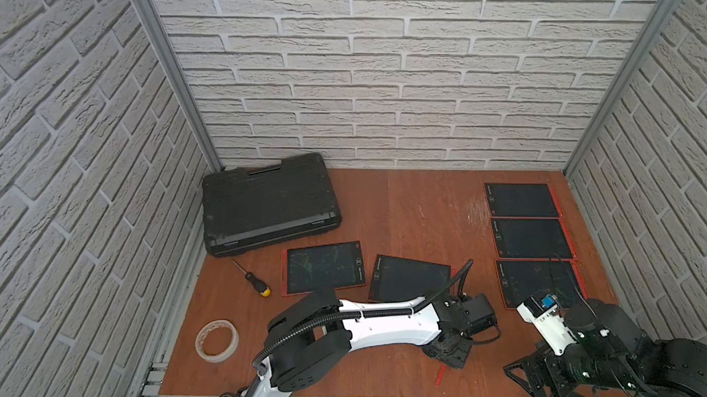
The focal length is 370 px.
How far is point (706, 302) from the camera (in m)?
0.747
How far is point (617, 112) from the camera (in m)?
1.038
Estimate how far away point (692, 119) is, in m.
0.784
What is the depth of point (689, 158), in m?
0.787
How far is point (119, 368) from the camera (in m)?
0.806
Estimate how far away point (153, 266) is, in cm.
91.6
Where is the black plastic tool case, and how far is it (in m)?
(294, 197), 1.078 m
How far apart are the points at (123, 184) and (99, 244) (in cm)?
14.3
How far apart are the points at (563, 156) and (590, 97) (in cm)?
22.1
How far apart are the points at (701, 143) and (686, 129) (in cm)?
5.3
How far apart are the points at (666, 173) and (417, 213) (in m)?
0.617
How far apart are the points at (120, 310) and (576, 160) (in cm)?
133.2
